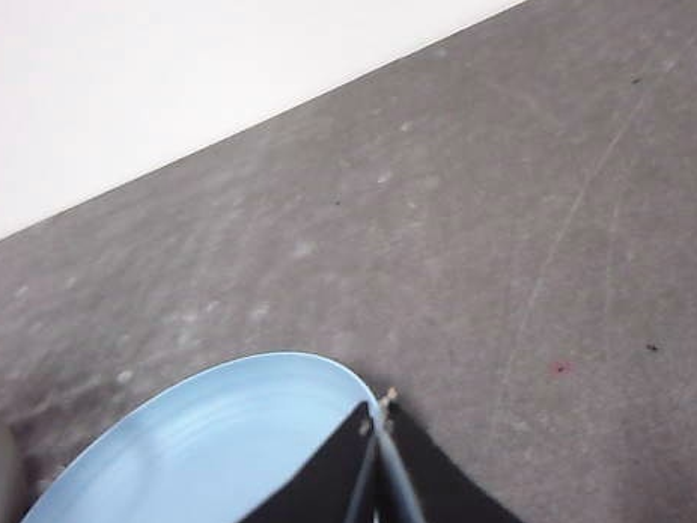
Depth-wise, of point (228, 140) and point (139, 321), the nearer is point (139, 321).
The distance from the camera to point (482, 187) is 43.3 cm.
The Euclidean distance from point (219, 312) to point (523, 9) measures 43.9 cm.
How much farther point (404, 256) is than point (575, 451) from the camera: 16.5 cm.
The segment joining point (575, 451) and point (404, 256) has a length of 18.7 cm.
